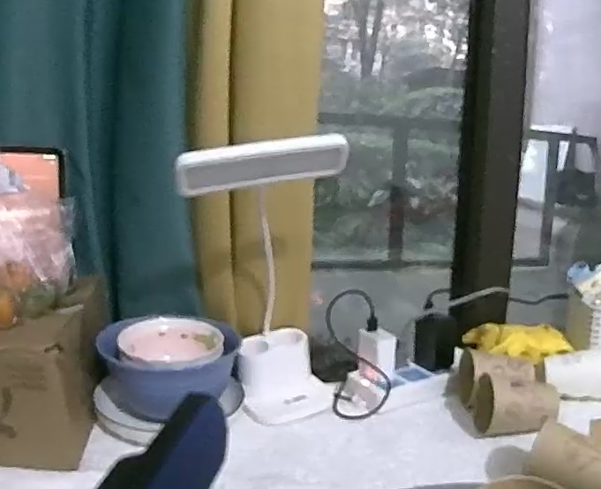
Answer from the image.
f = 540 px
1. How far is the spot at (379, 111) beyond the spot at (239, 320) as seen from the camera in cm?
10.2 cm
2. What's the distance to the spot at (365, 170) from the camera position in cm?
77.2 cm
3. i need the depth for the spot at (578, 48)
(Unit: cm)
75.4 cm
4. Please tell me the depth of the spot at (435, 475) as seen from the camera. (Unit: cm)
48.4 cm
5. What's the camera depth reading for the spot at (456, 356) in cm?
70.7 cm
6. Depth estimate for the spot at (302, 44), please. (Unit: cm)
56.4 cm
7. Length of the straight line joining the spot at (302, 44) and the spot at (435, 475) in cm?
46.8 cm
